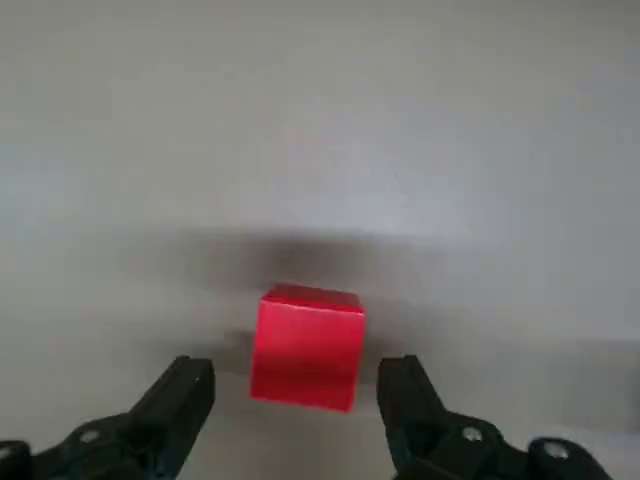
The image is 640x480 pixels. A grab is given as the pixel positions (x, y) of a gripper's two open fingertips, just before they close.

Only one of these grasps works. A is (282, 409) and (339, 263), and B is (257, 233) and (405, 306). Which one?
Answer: A

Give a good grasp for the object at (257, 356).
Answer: [[244, 328], [377, 346]]

